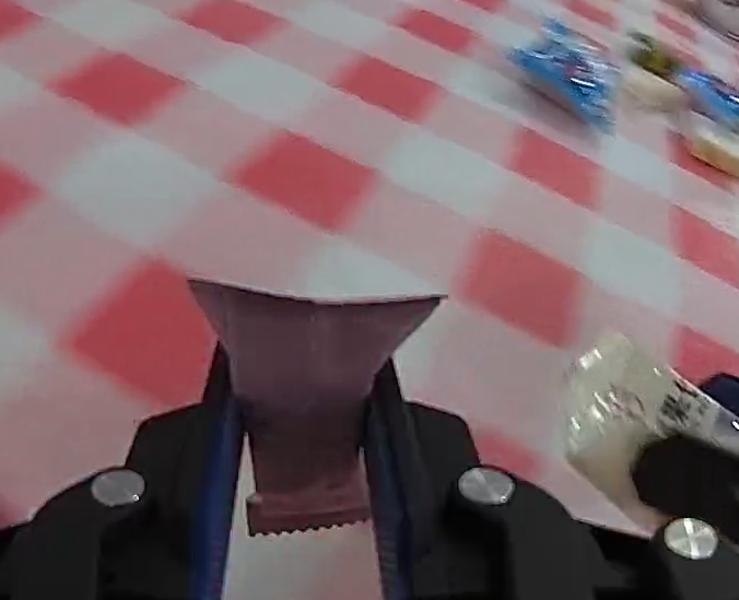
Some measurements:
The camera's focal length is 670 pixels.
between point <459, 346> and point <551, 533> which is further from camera Point <459, 346>
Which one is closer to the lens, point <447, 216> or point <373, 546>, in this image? Point <373, 546>
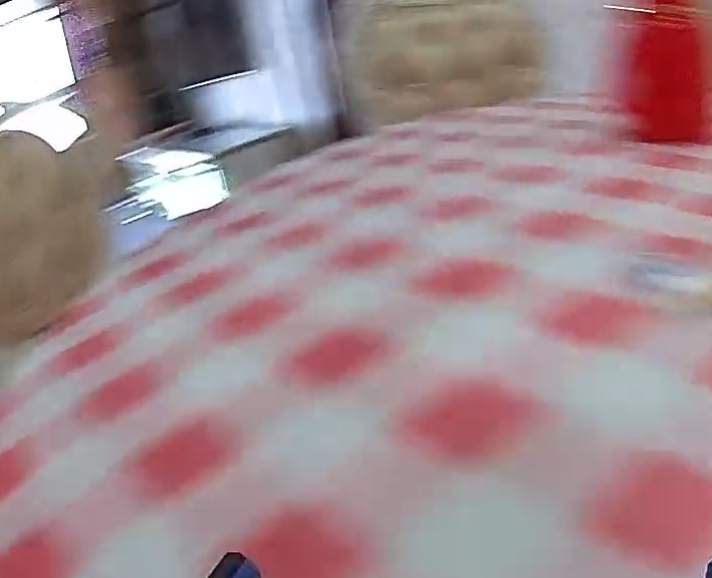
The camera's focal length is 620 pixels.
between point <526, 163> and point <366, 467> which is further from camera Point <526, 163>
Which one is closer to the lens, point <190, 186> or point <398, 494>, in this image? Point <398, 494>
